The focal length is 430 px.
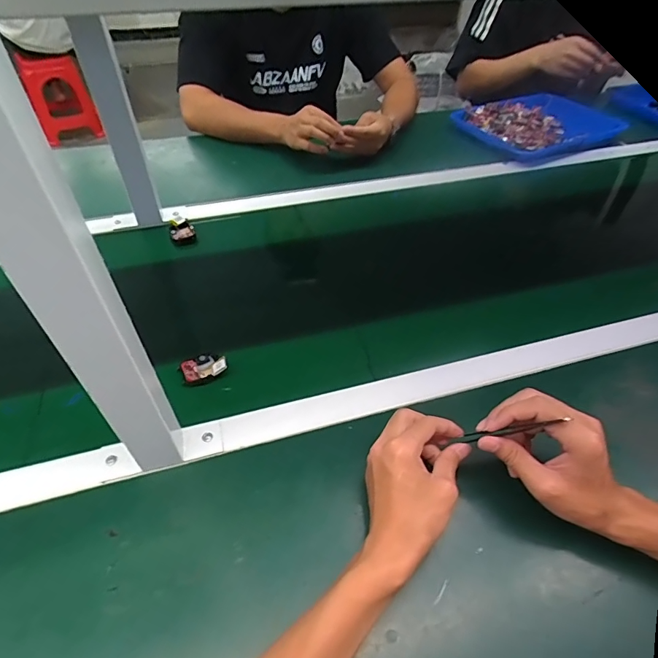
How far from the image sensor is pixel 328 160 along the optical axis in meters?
0.848

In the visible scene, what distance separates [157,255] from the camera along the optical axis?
688 millimetres

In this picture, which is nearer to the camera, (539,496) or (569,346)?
(539,496)

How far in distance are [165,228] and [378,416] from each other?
0.468m

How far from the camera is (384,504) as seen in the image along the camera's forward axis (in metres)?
0.356

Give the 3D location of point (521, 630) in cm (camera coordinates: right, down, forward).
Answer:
(16.0, 25.0, 35.8)

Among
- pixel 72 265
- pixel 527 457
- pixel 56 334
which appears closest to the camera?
pixel 72 265

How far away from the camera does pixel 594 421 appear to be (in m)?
0.364

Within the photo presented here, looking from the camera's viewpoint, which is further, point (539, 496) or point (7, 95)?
point (539, 496)

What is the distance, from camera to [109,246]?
69.8 cm

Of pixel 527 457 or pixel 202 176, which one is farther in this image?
pixel 202 176

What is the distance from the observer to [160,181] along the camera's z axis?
0.843 meters

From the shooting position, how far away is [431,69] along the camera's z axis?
7.308 feet

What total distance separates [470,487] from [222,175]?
74.7cm

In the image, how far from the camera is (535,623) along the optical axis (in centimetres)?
35.8

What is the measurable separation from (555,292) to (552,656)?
430 millimetres

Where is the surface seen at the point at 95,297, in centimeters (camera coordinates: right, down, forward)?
(-14.6, -1.9, 27.0)

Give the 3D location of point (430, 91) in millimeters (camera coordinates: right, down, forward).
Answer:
(541, -1272, 2310)

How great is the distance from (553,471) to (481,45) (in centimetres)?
115.4

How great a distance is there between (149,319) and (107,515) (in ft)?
1.463

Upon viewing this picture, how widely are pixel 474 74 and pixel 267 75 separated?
0.593 m

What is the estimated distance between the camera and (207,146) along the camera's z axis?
3.071 feet

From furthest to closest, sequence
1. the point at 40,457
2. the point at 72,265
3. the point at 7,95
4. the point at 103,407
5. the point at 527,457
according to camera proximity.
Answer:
the point at 40,457, the point at 527,457, the point at 103,407, the point at 72,265, the point at 7,95
